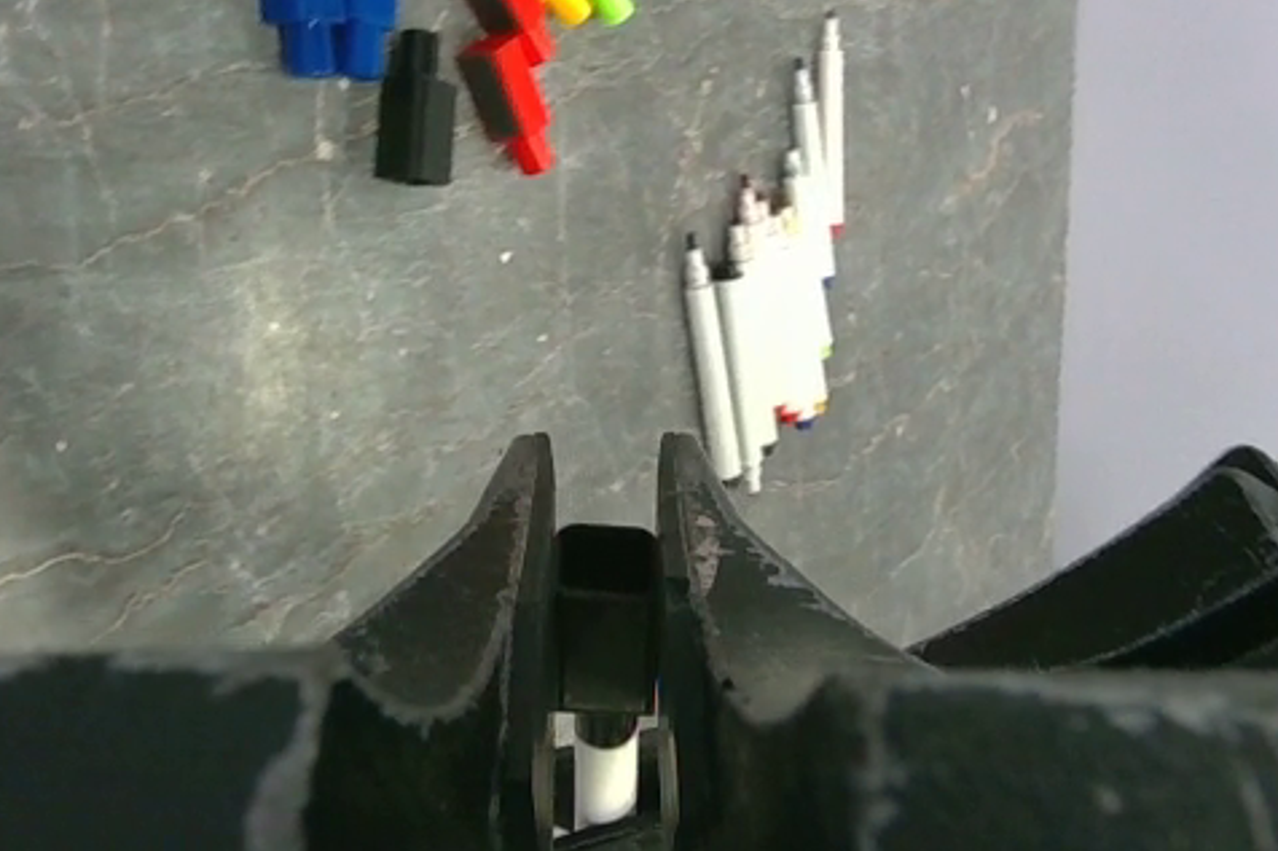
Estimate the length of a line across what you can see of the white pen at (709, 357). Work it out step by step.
True span ≈ 8.4 cm
Edges: (692, 234), (727, 478)
Span in pixels = √((727 − 692)² + (478 − 234)²) = 246 px
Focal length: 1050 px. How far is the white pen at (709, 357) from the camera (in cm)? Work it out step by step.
Distance = focal length × true span / span in pixels = 1050 × 8.4 / 246 = 35.9 cm
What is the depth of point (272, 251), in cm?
20.9
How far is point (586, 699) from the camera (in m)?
0.119
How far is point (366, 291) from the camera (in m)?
0.229
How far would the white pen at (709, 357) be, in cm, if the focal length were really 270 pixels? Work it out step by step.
Distance = focal length × true span / span in pixels = 270 × 8.4 / 246 = 9.2 cm
